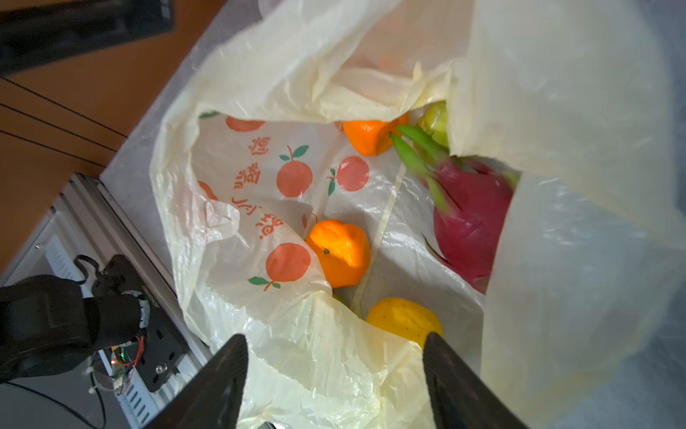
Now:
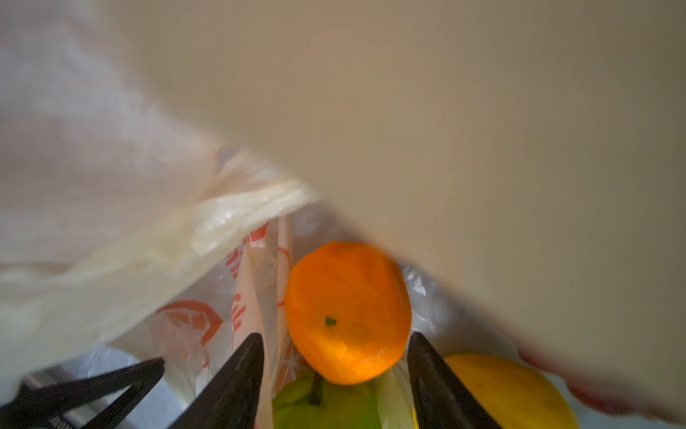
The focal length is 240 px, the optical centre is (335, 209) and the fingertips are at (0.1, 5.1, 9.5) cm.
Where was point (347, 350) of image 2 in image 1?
[333, 267]
